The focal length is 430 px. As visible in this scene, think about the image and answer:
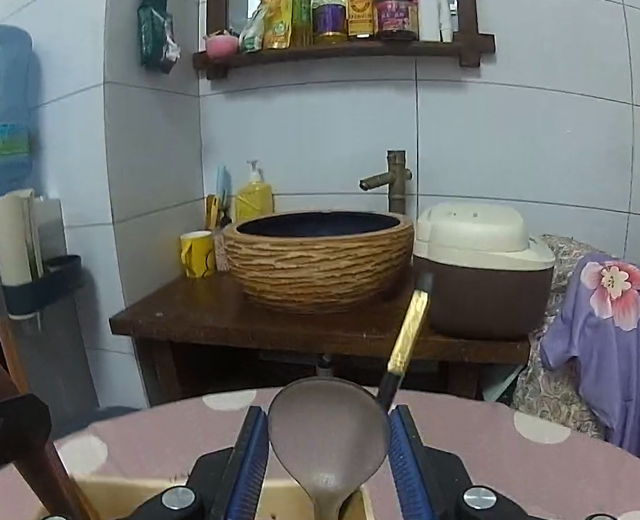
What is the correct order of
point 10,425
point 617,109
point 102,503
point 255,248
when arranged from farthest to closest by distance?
point 617,109, point 255,248, point 102,503, point 10,425

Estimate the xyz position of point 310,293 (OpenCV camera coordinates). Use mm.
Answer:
(-16, 57, 730)

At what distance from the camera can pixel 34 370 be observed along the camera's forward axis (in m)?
0.750

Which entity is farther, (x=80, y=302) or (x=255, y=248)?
(x=80, y=302)

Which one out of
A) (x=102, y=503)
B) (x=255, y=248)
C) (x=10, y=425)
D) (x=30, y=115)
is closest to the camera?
(x=10, y=425)

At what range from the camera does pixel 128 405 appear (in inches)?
36.90

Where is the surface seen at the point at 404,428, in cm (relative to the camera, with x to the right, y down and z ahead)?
(2.2, 4.4, 10.5)

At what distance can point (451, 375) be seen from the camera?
26.81 inches

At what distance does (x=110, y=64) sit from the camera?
755 millimetres

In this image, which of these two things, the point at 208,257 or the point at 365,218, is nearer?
the point at 365,218

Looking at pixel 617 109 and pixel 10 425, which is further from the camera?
pixel 617 109

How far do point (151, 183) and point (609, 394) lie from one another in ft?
3.343

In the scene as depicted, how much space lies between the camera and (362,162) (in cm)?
107.4

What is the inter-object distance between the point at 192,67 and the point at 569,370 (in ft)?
3.778

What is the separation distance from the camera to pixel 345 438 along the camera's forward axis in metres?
0.116

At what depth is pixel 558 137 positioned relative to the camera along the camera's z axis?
3.076 feet

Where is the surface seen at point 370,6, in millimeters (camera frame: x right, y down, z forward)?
(117, -613, 889)

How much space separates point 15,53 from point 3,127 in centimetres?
16.9

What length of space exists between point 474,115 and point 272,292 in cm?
67.2

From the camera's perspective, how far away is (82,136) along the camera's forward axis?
0.784 m

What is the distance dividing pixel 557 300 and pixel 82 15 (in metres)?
1.125

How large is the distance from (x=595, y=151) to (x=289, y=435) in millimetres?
1131

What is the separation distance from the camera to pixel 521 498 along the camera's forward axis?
11.94 inches
